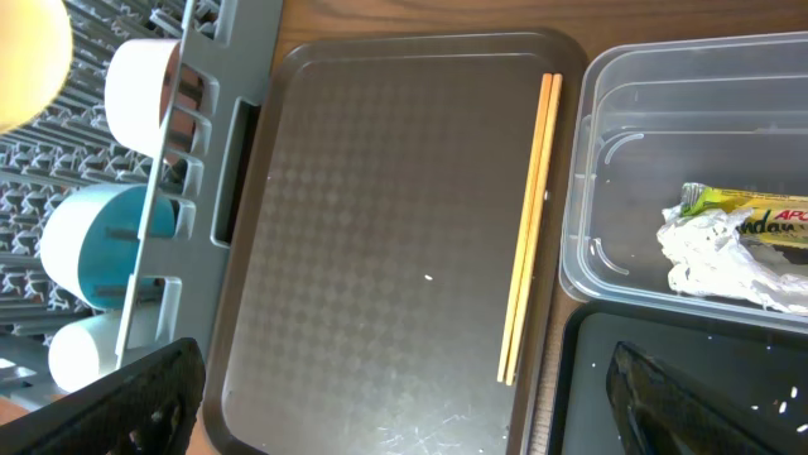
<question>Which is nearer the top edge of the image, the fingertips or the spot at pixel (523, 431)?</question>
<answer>the fingertips</answer>
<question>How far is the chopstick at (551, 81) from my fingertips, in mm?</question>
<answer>293</answer>
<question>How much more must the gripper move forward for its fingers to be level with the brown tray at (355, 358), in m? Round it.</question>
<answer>0.20</answer>
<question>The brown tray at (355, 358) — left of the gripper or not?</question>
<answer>yep</answer>
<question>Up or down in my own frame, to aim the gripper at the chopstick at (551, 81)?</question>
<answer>up</answer>
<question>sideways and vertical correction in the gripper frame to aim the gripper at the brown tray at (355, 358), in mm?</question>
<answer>left: 40 and down: 176</answer>
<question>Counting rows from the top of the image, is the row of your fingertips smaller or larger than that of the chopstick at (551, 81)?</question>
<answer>larger</answer>
